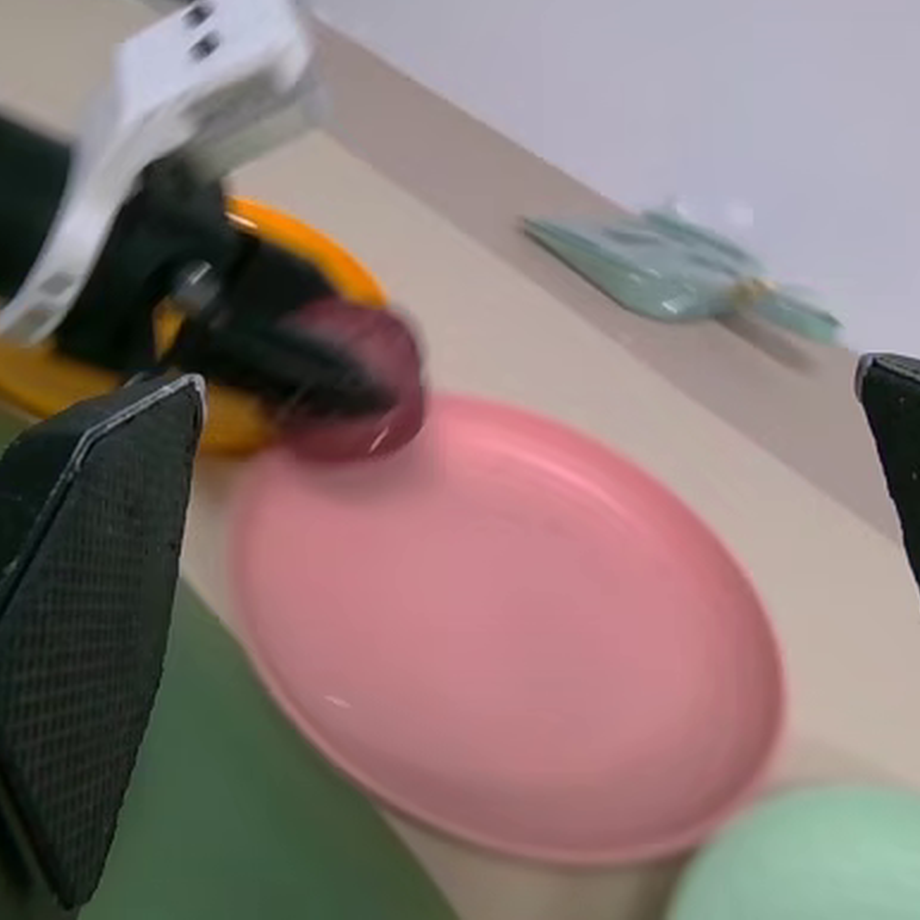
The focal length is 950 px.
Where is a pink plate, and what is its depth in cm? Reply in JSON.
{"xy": [561, 659], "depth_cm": 31.6}
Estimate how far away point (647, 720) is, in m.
0.303
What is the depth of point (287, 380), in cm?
27.9
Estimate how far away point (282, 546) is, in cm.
30.8
